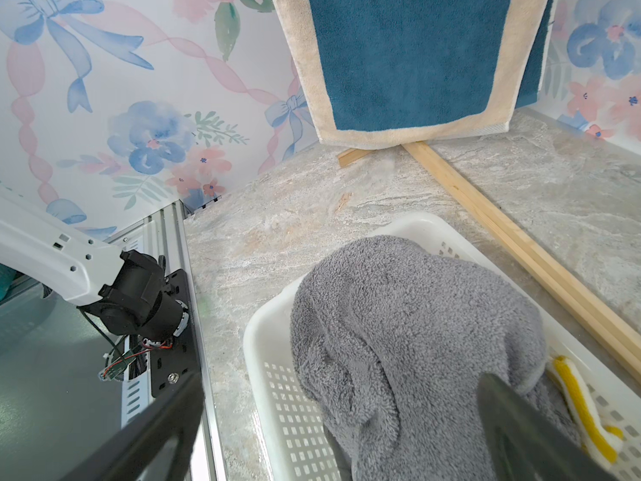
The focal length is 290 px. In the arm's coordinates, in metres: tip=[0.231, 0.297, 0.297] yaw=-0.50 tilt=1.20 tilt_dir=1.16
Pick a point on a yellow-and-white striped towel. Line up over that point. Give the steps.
Yellow-and-white striped towel: at (582, 406)
Where the gripper would land: (390, 448)
Error right in the picture: about 0.139 m
Error up in the picture: about 0.023 m
Picture right, in the arm's axes = (cos(yaw), sin(yaw)) = (cos(-0.50), sin(-0.50)) = (0.878, -0.479)
Picture up, in the arm's axes = (-sin(yaw), cos(yaw)) = (0.479, 0.878)
Move = error right * picture right + error up * picture up = 0.139 * (0.878, -0.479) + 0.023 * (0.479, 0.878) = (0.133, -0.046) m
Goal = tip + move = (0.231, 0.297) + (0.133, -0.046) = (0.364, 0.251) m
Distance to move = sqrt(0.133^2 + (-0.046)^2) = 0.141 m
Lined up to begin with (within 0.02 m)? 0.141 >= 0.02, so no
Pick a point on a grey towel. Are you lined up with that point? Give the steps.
Grey towel: at (394, 323)
Where the gripper would land: (390, 448)
Error right in the picture: about 0.013 m
Error up in the picture: about 0.065 m
Picture right, in the arm's axes = (cos(yaw), sin(yaw)) = (cos(-0.50), sin(-0.50)) = (0.878, -0.479)
Picture up, in the arm's axes = (-sin(yaw), cos(yaw)) = (0.479, 0.878)
Move = error right * picture right + error up * picture up = 0.013 * (0.878, -0.479) + 0.065 * (0.479, 0.878) = (0.043, 0.051) m
Goal = tip + move = (0.231, 0.297) + (0.043, 0.051) = (0.274, 0.348) m
Distance to move = sqrt(0.043^2 + 0.051^2) = 0.067 m
Lined up (within 0.02 m)? 0.067 >= 0.02, so no
